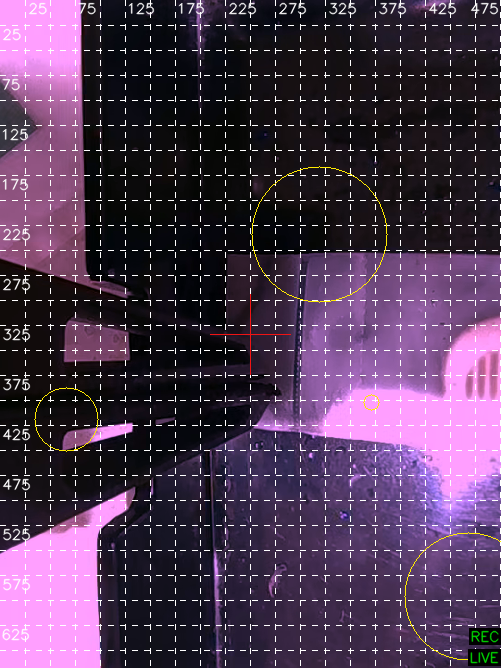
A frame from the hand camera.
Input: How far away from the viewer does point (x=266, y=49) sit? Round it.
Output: In camera coordinates, point (x=266, y=49) has a depth of 0.14 m.
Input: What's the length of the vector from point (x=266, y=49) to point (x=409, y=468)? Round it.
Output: A string stretched from point (x=266, y=49) to point (x=409, y=468) would measure 0.10 m.
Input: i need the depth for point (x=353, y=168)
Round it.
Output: Looking through the camera, point (x=353, y=168) is about 0.13 m away.
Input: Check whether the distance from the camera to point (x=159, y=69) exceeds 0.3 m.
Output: No
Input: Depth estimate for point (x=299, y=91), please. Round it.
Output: The range from the camera to point (x=299, y=91) is 0.14 m.
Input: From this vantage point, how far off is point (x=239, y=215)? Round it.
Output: The depth at point (x=239, y=215) is 0.14 m.
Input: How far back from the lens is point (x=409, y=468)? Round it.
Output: From the lens, point (x=409, y=468) is about 0.13 m away.
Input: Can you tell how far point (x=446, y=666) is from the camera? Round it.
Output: From the lens, point (x=446, y=666) is about 0.13 m away.
